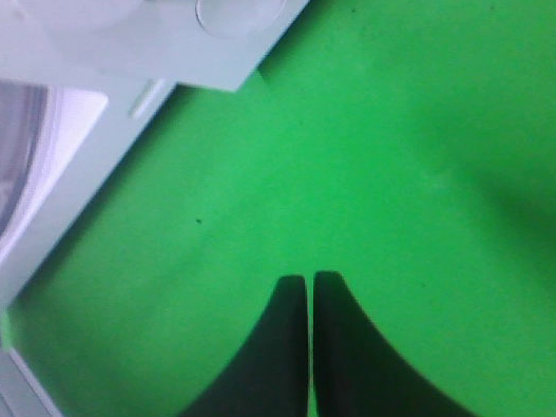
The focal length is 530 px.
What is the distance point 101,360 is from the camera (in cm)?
33.9

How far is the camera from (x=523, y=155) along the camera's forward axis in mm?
161

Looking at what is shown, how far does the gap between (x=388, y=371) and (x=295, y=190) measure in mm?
149

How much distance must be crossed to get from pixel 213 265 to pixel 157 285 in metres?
0.05

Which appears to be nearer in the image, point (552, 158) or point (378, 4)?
point (552, 158)

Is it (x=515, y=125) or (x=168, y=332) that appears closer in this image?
(x=515, y=125)

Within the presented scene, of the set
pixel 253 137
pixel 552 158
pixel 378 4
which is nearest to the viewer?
pixel 552 158

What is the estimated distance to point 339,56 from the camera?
8.37 inches

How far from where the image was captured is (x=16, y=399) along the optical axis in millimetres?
382

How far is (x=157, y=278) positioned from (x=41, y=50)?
157 millimetres

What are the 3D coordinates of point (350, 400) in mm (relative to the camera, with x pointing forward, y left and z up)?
(76, -10, -27)

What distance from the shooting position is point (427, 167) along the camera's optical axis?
184 millimetres

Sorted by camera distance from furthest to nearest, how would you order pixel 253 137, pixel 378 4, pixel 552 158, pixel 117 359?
pixel 117 359, pixel 253 137, pixel 378 4, pixel 552 158

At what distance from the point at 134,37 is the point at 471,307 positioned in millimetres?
143

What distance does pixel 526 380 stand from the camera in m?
0.16

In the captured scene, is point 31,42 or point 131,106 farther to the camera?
point 131,106

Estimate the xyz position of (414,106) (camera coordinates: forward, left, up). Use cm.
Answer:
(18.8, -4.9, 3.7)

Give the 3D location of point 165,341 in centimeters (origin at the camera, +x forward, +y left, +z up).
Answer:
(29.1, 6.0, -7.1)

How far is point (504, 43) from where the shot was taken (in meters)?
0.17

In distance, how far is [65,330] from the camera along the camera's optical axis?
37.2 cm

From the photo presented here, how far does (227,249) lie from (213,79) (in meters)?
0.09

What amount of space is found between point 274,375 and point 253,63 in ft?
0.52

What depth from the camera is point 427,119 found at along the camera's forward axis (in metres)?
0.18
